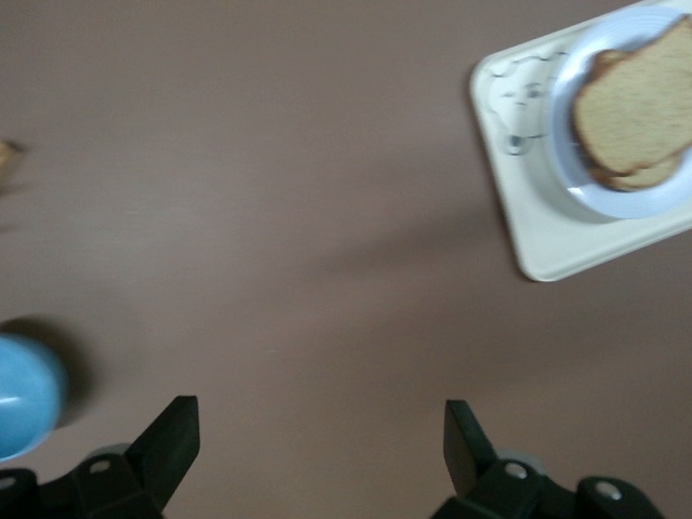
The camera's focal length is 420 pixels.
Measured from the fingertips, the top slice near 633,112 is 43 cm away.
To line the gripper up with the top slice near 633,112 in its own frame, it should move 29 cm right and 19 cm up.
